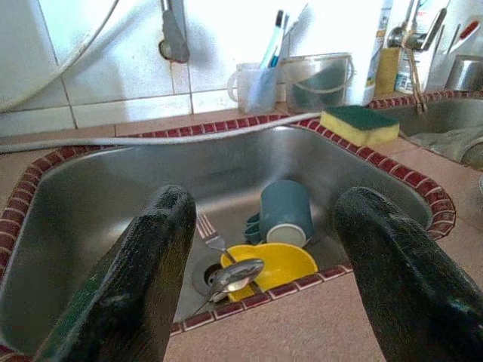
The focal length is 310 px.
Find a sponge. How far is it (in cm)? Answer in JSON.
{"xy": [364, 127], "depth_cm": 40.6}
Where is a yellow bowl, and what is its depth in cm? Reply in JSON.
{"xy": [287, 262], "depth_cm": 38.0}
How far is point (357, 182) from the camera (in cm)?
41.4
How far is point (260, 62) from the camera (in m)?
0.545
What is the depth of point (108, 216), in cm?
45.0
